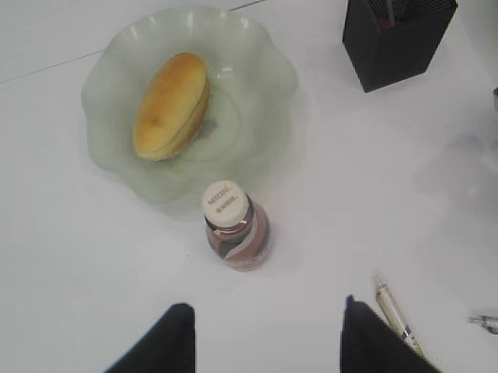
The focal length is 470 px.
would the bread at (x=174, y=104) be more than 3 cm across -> yes
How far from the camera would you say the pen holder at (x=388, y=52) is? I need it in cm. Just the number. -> 45.2
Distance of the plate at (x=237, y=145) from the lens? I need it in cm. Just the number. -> 51.1
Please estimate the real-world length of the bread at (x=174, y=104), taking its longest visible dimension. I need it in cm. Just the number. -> 11.6
